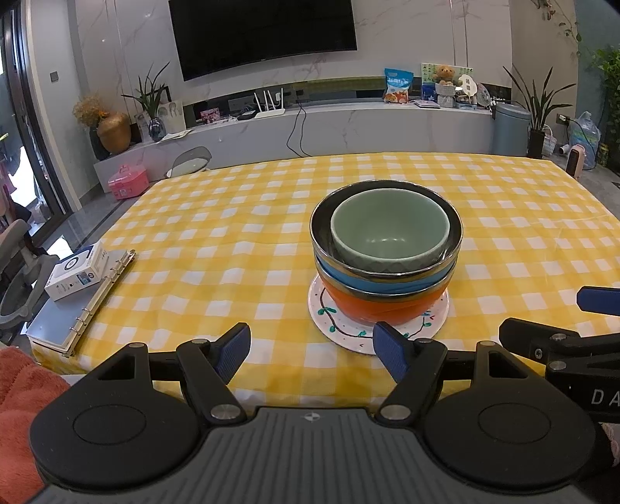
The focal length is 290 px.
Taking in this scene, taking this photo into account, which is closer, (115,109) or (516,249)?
(516,249)

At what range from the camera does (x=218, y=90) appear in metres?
1.681

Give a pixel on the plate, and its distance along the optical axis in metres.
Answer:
[333, 324], 0.264 metres

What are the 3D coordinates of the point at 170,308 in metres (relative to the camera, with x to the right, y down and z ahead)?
(-0.171, 0.059, 0.322)

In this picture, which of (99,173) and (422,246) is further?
(99,173)

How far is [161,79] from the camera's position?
1597 mm

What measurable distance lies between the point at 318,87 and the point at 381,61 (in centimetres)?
45.3

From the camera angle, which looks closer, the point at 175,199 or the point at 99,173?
the point at 175,199

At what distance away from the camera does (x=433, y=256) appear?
0.170 metres

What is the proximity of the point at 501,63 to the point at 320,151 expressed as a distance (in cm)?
146.2

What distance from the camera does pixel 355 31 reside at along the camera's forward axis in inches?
53.81

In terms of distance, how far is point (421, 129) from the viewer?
152.7cm

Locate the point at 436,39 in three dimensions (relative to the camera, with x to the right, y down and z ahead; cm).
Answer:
(79.7, -139.1, 132.0)

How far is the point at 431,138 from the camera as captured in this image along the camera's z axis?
155.2 cm

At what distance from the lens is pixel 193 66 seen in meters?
1.484

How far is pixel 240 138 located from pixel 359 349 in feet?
5.624

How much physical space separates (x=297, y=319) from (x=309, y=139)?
1.563 m

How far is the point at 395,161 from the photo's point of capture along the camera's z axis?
1.885 feet
